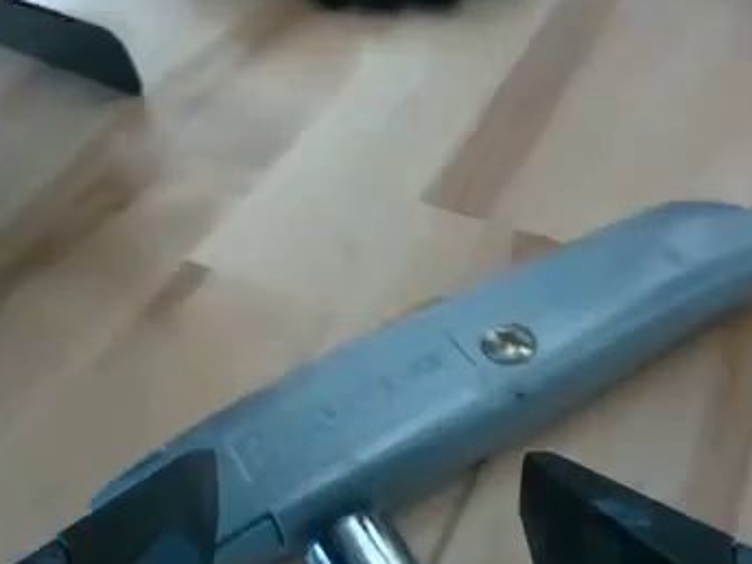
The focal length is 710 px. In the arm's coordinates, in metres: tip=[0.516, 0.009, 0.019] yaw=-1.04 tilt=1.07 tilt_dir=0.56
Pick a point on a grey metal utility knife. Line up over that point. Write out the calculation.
Grey metal utility knife: pixel (521, 361)
Going straight down, the gripper lands at: (372, 509)
Gap right in the image ≈ 0.029 m
Gap up in the image ≈ 0.025 m
Image right, in the arm's axes = (cos(yaw), sin(yaw)) = (cos(-1.04), sin(-1.04)) = (0.506, -0.862)
Image up, in the arm's axes = (-sin(yaw), cos(yaw)) = (0.862, 0.506)
Move = gap right × image right + gap up × image up = 0.029 × (0.506, -0.862) + 0.025 × (0.862, 0.506) = (0.036, -0.012) m
Target = tip + move = (0.516, 0.009) + (0.036, -0.012) = (0.552, -0.003) m
Distance to move = √(0.036² + (-0.012)²) = 0.038 m
Lined up to begin with (within 0.02 m)? 0.038 ≥ 0.02, so no
